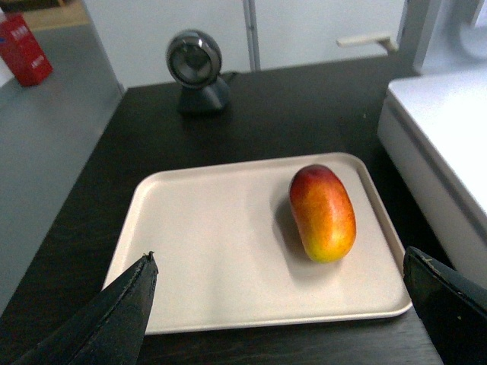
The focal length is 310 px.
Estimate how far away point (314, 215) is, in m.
0.29
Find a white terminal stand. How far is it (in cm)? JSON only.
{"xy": [424, 156], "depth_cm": 29.7}
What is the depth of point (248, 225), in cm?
35.6
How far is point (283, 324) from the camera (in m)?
0.27
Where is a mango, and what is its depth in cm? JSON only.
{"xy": [322, 208], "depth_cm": 29.3}
